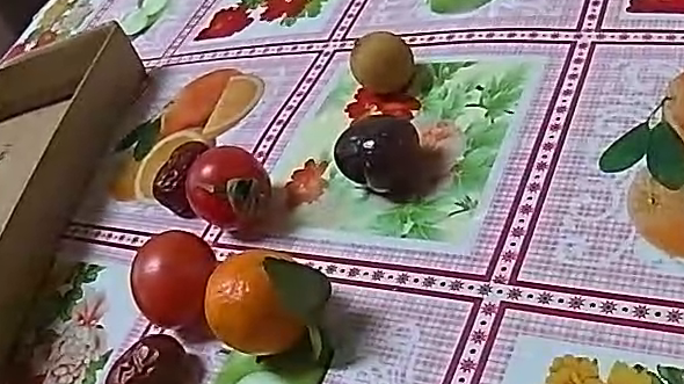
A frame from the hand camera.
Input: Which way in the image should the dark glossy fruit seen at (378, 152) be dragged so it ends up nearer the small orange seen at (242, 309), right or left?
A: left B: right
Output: A
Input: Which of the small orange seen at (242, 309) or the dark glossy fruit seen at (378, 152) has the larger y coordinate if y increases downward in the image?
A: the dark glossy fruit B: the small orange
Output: B
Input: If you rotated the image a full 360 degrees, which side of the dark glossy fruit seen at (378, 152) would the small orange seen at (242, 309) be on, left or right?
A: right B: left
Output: B
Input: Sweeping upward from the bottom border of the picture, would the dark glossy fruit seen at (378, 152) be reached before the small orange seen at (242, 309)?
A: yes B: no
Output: B
